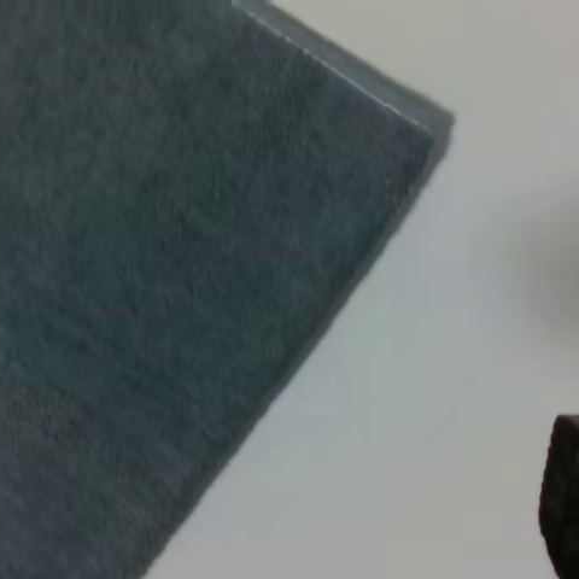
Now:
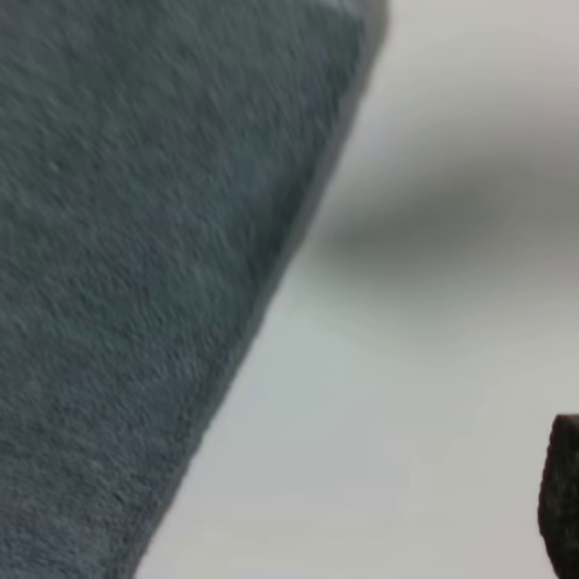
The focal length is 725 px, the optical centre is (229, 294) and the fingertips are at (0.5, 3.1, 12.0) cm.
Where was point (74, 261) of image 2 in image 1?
[214, 260]
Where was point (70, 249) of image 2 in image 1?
[214, 252]
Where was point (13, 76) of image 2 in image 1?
[207, 135]
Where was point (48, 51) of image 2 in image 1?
[234, 123]
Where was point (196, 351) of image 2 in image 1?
[281, 337]
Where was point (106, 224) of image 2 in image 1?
[241, 240]
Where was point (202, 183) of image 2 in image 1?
[309, 224]
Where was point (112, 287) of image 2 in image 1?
[235, 283]
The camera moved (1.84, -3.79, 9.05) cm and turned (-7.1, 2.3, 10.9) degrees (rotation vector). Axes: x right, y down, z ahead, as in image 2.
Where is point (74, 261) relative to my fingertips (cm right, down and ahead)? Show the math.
Match in image 1: (214, 260)
Lens distortion: small
Without the rotation = (214, 260) rotated by (7.1, -2.3, -10.9) degrees = (170, 176)
Shift in x = 170 - 74 = 96 px
Pixels from centre = 170 - 229 = -59 px
Depth = (focal length × move right - pixels from centre × move ahead) / shift = (725 × 1.84 - (-59) × 9.05) / 96 = (1334 - (-533.95)) / 96 = 1867.95 / 96 = 19.5 cm
Right of the camera = (x - centre x) × depth / focal length = (74 - 229) × 19.5 / 725 = -4.2 cm
Down from the camera = (y - centre y) × depth / focal length = (261 - 294) × 19.5 / 725 = -0.9 cm
From the fingertips = (right, down, depth) - fingertips = (-4.2, -0.9, 19.5) - (0.5, 3.1, 12.0) = (-4.7, -4.0, 7.5) cm
If I closed now, would that point be between the fingertips? no
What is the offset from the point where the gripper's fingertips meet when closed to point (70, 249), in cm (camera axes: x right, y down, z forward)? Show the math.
Match in image 1: (214, 252)
Lens distortion: small
Without the rotation = (214, 252) rotated by (7.1, -2.3, -10.9) degrees = (168, 168)
Shift in x = 168 - 70 = 98 px
Pixels from centre = 168 - 229 = -61 px
Depth = (focal length × move right - pixels from centre × move ahead) / shift = (725 × 1.84 - (-61) × 9.05) / 98 = (1334 - (-552.05)) / 98 = 1886.05 / 98 = 19.2 cm
Right of the camera = (x - centre x) × depth / focal length = (70 - 229) × 19.2 / 725 = -4.2 cm
Down from the camera = (y - centre y) × depth / focal length = (249 - 294) × 19.2 / 725 = -1.2 cm
From the fingertips = (right, down, depth) - fingertips = (-4.2, -1.2, 19.2) - (0.5, 3.1, 12.0) = (-4.7, -4.3, 7.2) cm
If I closed now, would that point be between the fingertips? no
